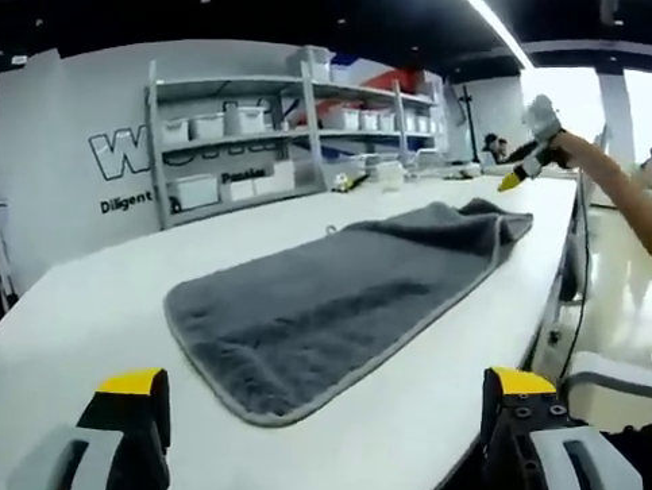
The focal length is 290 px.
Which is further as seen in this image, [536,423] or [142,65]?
[142,65]

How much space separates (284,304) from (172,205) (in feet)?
7.994

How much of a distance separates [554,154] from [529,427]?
51.9cm

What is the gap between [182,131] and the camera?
2.054 m

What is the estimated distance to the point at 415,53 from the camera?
376.5 centimetres

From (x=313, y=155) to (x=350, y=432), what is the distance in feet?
9.014

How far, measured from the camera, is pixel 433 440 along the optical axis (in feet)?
0.409

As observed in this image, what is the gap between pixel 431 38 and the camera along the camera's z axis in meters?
3.222

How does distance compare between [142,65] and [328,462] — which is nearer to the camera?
[328,462]

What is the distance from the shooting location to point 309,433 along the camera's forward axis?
0.472 feet

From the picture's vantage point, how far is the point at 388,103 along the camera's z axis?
4.043 metres

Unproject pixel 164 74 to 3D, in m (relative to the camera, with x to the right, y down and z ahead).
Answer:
(-1.639, -1.731, 2.188)

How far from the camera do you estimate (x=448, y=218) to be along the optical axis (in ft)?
1.905

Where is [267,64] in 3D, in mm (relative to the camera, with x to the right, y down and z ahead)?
(-696, -2182, 2914)

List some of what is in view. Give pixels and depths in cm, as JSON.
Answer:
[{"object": "towel", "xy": [339, 303], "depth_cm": 28.4}, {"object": "white table", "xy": [89, 316], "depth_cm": 31.5}]

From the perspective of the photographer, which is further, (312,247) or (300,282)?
(312,247)

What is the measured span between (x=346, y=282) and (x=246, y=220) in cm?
67.3

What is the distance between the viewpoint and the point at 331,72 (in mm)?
2820
